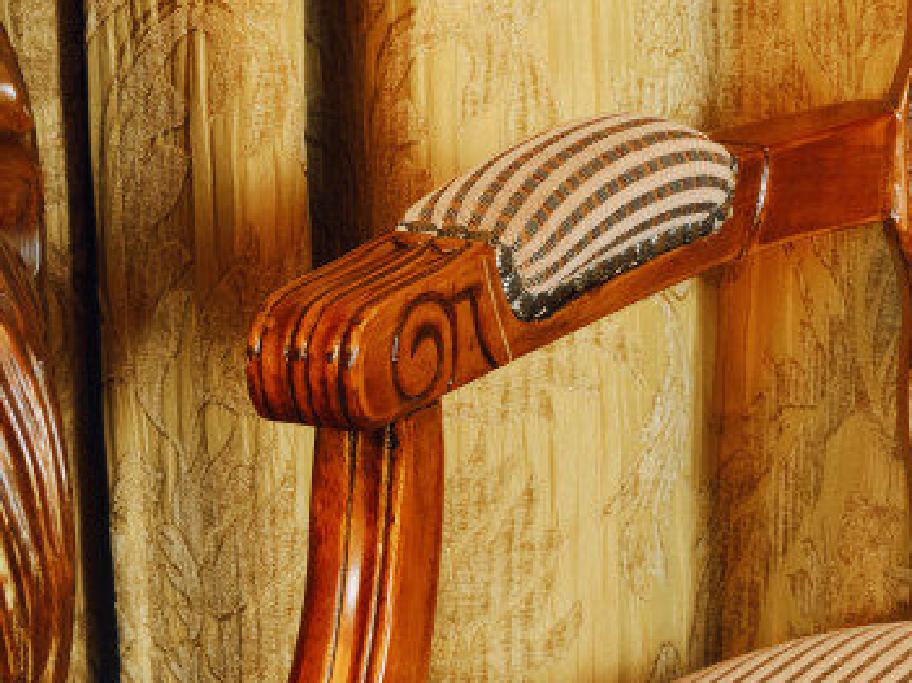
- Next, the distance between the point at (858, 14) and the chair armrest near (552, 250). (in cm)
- About 49.9 centimetres.
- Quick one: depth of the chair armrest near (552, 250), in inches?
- About 70.0 inches.
